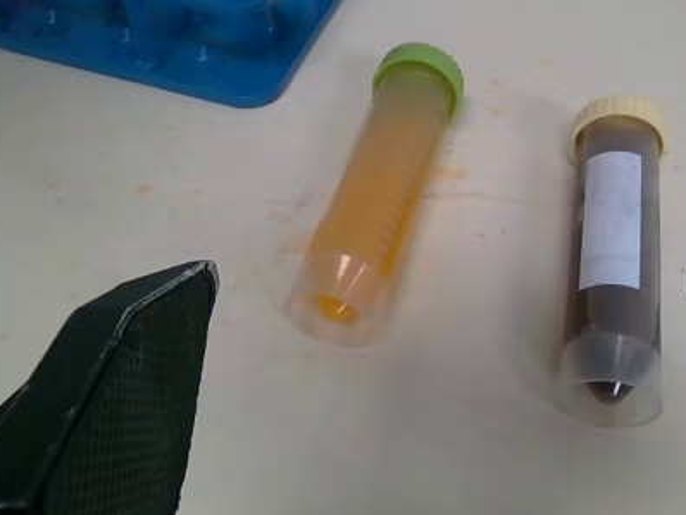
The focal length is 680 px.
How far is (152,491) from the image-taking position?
0.077 m

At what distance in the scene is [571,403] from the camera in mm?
203

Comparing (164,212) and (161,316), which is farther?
(164,212)

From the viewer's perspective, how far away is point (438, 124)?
25.8 cm

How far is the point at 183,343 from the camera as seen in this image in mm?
89

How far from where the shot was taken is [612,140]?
0.806 ft

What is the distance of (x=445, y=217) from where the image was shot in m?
0.252

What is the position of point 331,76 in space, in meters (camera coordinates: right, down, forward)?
(-0.005, -0.081, 0.305)

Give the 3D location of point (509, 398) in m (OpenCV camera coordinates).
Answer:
(0.051, 0.043, 0.205)

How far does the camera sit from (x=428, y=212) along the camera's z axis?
0.829 ft

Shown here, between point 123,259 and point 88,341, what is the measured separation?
0.177 metres

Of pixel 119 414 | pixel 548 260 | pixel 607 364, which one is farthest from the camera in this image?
pixel 548 260

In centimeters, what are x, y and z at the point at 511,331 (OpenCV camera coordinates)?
(5.5, 2.4, 22.1)

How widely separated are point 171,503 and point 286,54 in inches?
9.78

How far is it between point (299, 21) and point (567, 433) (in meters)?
0.219

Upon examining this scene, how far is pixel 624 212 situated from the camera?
219mm

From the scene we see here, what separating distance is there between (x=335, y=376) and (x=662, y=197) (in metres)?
0.150

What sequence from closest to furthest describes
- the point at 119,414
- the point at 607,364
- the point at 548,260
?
1. the point at 119,414
2. the point at 607,364
3. the point at 548,260

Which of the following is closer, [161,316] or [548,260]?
[161,316]

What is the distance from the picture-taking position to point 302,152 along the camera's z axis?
274 mm

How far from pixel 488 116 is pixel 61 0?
7.68 inches

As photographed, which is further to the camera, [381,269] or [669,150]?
[669,150]

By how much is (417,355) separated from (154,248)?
0.328 feet
